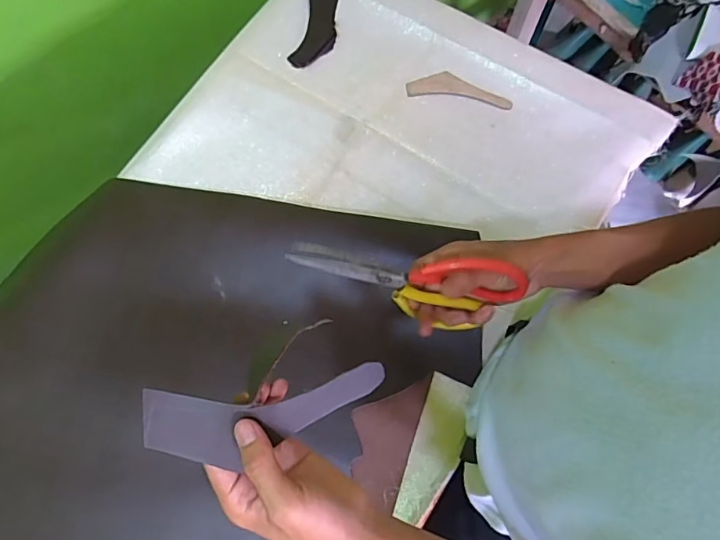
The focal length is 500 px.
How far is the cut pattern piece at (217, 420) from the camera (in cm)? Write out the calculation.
Endpoints: (142, 410), (382, 382)
Physical size: about 15.7 cm
Size in the image = sqrt((382 - 142)^2 + (410 - 382)^2) = 242 px
Distance from the camera = focal length * physical size / size in the image = 500 * 15.7 / 242 = 32.4 cm
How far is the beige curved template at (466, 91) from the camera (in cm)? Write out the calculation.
Endpoints: (405, 87), (511, 101)
Physical size: about 15.5 cm
Size in the image = sqrt((511 - 405)^2 + (101 - 87)^2) = 107 px
Distance from the camera = focal length * physical size / size in the image = 500 * 15.5 / 107 = 72.4 cm
